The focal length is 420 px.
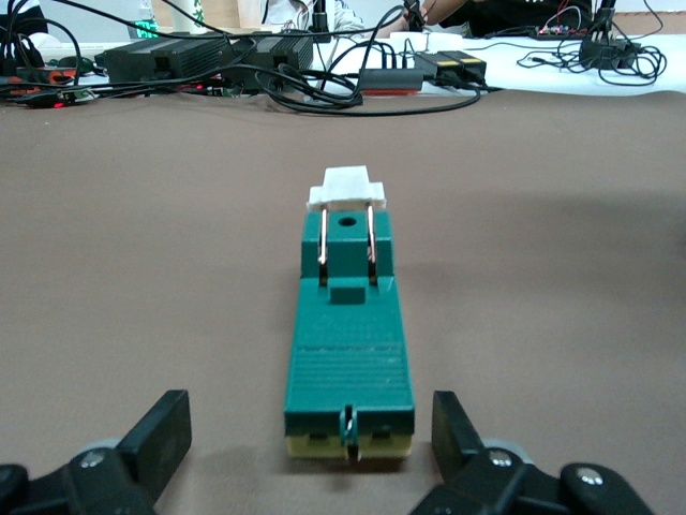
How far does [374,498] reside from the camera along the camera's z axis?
136 mm

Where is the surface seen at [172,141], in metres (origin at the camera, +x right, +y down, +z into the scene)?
(-0.183, -0.128, 0.436)

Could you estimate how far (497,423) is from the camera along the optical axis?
0.16 meters

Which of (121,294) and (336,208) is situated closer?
(336,208)

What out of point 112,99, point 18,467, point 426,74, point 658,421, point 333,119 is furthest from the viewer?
point 426,74

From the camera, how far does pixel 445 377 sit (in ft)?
0.58

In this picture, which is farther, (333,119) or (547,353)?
(333,119)

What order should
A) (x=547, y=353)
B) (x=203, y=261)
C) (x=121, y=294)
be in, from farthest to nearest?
(x=203, y=261) → (x=121, y=294) → (x=547, y=353)

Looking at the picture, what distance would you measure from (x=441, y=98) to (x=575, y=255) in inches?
14.91

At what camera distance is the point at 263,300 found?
22.0 centimetres

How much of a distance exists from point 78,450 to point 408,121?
431 millimetres

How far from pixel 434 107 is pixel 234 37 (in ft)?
1.25

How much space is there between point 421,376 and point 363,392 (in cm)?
4.9

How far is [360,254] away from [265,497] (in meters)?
0.10

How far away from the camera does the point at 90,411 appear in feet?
0.55

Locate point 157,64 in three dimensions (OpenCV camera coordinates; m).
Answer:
(-0.287, -0.299, 0.625)

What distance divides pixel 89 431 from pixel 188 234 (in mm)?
147

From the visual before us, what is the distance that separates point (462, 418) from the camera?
0.13 meters

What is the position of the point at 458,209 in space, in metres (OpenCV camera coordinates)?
(0.081, -0.038, 0.301)

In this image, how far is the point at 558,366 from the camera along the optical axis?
0.18m

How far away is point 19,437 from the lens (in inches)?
6.19

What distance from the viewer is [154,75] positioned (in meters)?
0.63

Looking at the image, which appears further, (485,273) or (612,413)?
(485,273)
